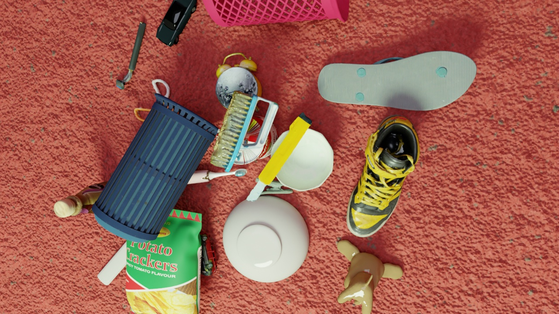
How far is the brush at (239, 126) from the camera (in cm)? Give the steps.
Opposite edges: (254, 94), (226, 171)
True size parallel to the image plane ≈ 13.4 cm
Size in the image = √((254 - 226)² + (171 - 94)²) = 82 px
Focal length ≈ 400 px
Depth = focal length × true size / size in the image = 400 × 13.4 / 82 = 65.4 cm
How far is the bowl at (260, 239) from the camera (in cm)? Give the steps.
Opposite edges: (222, 239), (309, 239)
True size parallel to the image plane ≈ 16.9 cm
Size in the image = 309 - 222 = 87 px
Depth = focal length × true size / size in the image = 400 × 16.9 / 87 = 77.7 cm
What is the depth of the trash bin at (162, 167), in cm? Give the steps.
Opposite edges: (188, 109), (117, 236)
True size parallel to the image plane ≈ 26.9 cm
Size in the image = √((188 - 117)² + (236 - 109)²) = 145 px
Depth = focal length × true size / size in the image = 400 × 26.9 / 145 = 74.2 cm
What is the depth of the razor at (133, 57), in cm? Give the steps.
Opposite edges: (145, 24), (119, 88)
True size parallel to the image plane ≈ 14.4 cm
Size in the image = √((145 - 119)² + (88 - 24)²) = 69 px
Depth = focal length × true size / size in the image = 400 × 14.4 / 69 = 83.5 cm
